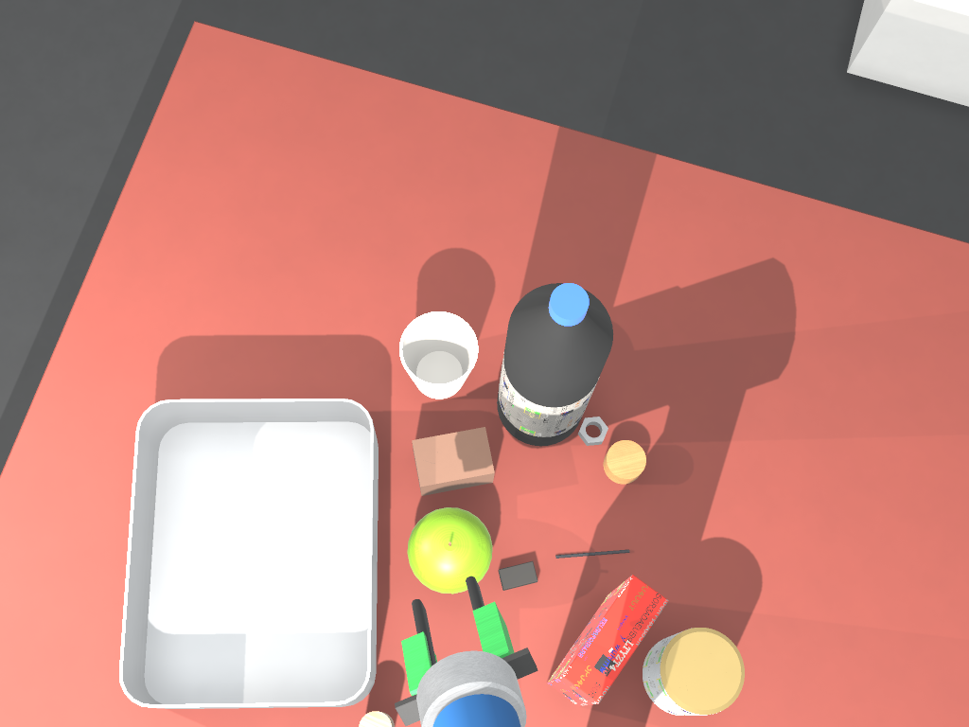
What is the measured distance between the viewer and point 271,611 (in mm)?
1164

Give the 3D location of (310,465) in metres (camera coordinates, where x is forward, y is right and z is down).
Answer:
(1.205, -0.172, 0.101)

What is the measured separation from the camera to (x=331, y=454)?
1.21m

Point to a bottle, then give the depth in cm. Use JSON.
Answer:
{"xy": [552, 362], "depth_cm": 98.1}

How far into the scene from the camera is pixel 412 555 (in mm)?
1131

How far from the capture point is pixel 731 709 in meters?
1.15

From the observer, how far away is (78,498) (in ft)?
3.91

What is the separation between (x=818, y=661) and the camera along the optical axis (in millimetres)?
1168

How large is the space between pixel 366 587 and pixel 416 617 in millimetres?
244

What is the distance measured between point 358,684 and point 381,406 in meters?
0.27

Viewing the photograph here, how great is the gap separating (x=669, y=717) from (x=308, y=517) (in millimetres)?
395

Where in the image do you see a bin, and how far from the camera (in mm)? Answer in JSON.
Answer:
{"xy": [252, 555], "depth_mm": 1178}

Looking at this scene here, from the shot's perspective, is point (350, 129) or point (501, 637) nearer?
point (501, 637)

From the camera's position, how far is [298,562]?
117.7 cm

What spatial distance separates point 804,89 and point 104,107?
1.24m

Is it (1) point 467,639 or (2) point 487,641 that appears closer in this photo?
(2) point 487,641

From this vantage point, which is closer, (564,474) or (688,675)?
(688,675)

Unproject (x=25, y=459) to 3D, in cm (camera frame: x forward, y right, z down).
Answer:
(120.2, -45.4, 9.5)

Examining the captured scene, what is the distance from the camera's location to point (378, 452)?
3.951ft
